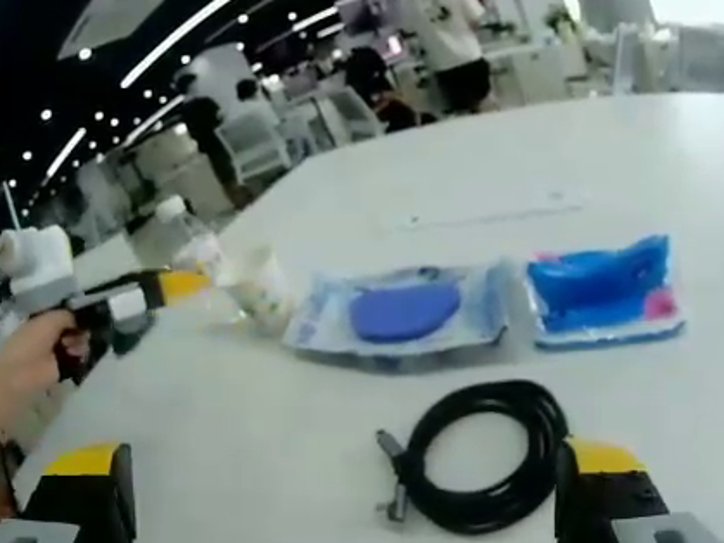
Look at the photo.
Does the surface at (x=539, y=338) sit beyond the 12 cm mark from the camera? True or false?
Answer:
True.
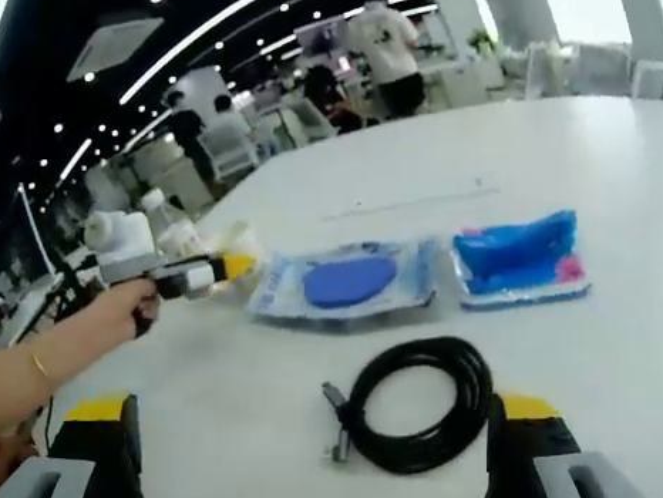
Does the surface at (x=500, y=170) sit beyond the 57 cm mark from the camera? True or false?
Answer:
False.
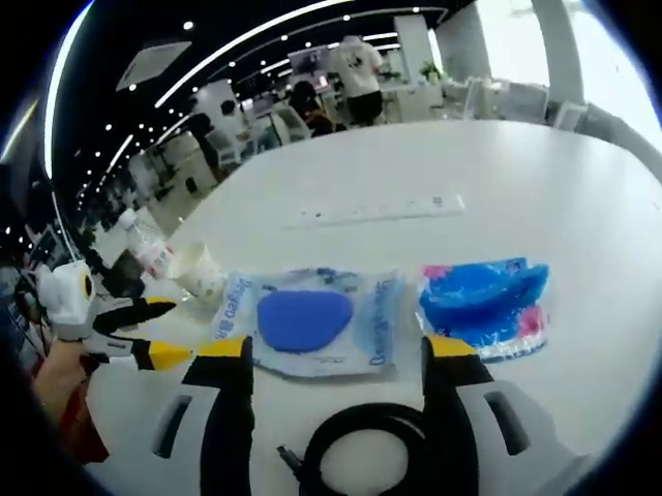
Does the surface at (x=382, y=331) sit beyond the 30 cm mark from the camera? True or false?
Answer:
False.
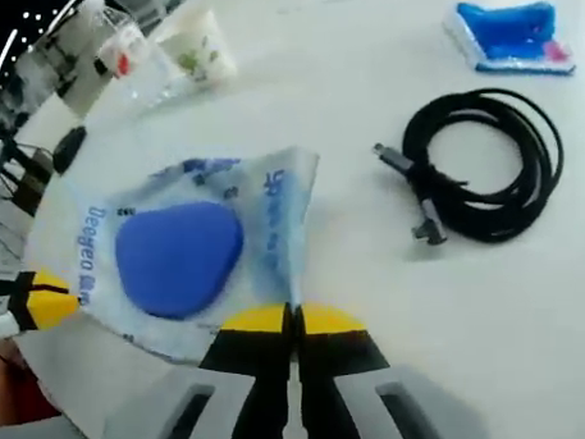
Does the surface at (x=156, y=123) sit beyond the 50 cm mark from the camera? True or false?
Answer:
False.
